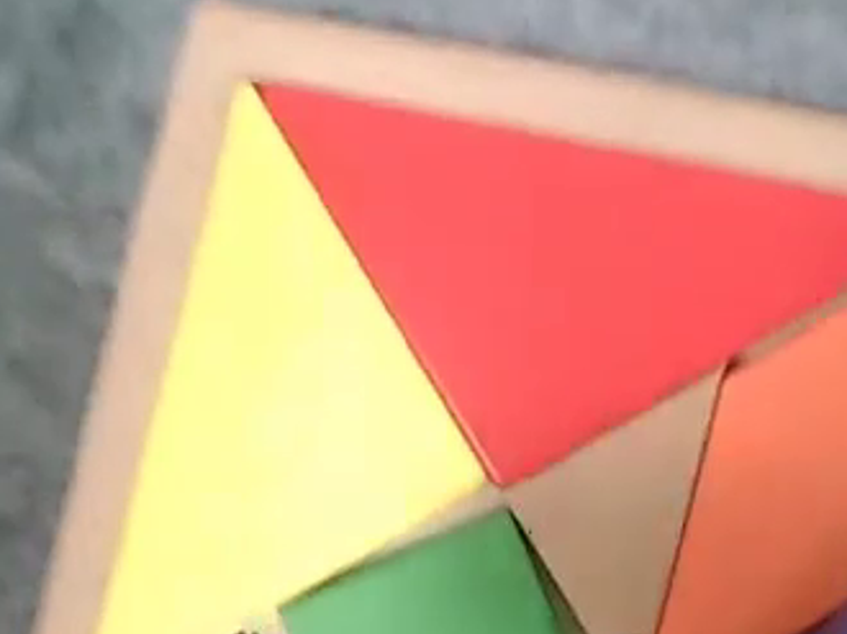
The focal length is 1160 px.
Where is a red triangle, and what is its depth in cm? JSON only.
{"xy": [555, 263], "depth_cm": 16.7}
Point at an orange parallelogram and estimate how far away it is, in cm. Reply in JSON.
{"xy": [799, 481], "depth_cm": 15.9}
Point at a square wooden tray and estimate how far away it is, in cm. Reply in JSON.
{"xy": [607, 119], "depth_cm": 16.4}
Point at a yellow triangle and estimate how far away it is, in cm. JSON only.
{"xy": [247, 429], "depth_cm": 17.7}
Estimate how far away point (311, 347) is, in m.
0.17
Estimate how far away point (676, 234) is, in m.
0.16
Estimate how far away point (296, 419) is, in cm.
17.5
